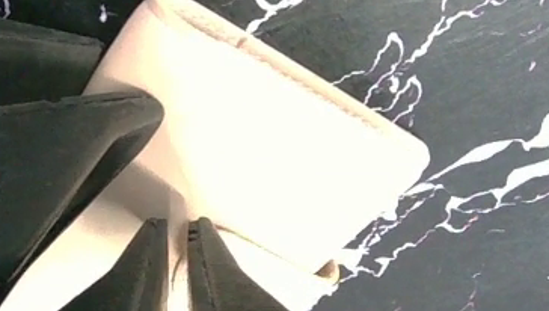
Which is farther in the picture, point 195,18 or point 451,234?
point 451,234

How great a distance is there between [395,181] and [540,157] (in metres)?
0.042

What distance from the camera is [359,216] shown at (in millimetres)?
164

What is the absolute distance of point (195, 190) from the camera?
15.1 centimetres

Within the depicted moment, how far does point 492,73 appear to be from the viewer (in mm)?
158

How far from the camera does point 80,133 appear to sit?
0.100 meters

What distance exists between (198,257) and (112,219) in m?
0.043

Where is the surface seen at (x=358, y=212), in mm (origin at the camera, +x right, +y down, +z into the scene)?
(20, 14, 163)

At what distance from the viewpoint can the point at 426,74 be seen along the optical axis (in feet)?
0.511

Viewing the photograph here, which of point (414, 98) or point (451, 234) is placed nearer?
point (414, 98)

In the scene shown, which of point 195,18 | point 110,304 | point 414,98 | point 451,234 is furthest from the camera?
point 451,234

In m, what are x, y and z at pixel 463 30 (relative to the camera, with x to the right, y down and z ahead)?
(0.041, -0.027, 0.150)

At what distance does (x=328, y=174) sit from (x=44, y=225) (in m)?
0.088

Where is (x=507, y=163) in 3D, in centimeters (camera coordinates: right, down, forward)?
(5.9, 0.2, 17.7)

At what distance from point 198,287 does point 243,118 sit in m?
0.051

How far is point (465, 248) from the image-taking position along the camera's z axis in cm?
19.6

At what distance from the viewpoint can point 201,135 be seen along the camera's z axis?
14.4 cm

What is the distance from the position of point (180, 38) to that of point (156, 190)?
37mm

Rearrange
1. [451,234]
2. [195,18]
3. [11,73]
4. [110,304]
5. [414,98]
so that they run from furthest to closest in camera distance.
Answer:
[451,234]
[414,98]
[195,18]
[11,73]
[110,304]

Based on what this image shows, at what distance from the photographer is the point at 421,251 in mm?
194

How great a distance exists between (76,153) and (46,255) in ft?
0.234

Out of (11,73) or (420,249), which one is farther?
(420,249)

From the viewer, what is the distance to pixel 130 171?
0.146 metres
